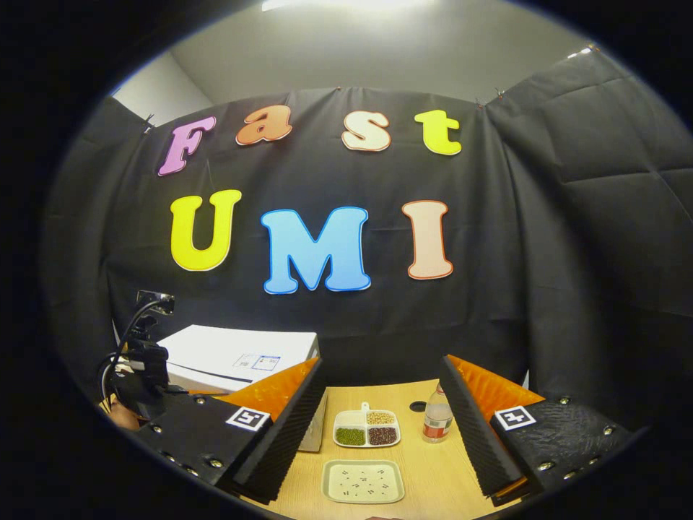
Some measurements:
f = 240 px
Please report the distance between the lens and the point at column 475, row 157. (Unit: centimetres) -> 75.0cm
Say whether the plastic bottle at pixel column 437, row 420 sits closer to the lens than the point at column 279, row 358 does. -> Yes
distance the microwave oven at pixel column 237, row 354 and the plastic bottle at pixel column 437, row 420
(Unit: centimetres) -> 44.2cm
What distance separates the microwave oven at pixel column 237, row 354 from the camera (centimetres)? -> 42.9cm
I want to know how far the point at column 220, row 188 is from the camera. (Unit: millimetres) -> 723mm
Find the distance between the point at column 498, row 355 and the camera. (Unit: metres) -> 0.653m
